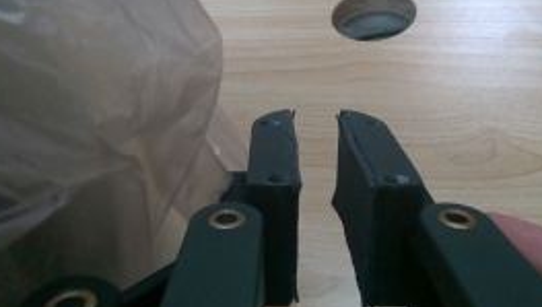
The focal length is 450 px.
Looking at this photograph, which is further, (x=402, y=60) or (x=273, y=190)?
(x=402, y=60)

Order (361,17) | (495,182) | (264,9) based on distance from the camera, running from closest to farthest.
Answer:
(495,182)
(361,17)
(264,9)

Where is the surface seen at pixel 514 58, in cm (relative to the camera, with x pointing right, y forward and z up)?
(12.3, 22.0, 4.8)

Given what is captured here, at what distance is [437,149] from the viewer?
20.0cm

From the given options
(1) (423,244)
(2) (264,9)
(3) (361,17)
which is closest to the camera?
(1) (423,244)

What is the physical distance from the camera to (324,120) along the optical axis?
225 mm

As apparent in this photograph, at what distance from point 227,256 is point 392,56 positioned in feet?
0.666

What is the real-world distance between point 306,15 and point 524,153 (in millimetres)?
152

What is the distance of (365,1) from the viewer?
27.3cm

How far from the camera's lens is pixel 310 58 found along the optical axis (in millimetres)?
254

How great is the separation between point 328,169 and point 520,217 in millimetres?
80

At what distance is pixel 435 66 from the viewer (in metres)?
0.229

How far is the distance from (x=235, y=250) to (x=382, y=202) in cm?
2.6

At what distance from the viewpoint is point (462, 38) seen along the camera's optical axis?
23.7cm

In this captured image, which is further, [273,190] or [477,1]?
[477,1]

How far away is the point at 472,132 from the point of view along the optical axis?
20.1 centimetres

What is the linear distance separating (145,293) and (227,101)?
19.0 centimetres

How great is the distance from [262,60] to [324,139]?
0.235 feet

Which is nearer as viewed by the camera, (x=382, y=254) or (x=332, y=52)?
(x=382, y=254)

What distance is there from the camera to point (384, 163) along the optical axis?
80 millimetres

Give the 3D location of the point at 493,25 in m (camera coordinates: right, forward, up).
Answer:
(0.122, 0.237, 0.070)

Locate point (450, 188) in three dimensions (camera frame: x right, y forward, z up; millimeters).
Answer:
(75, 188, -15)

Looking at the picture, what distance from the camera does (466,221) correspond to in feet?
0.231
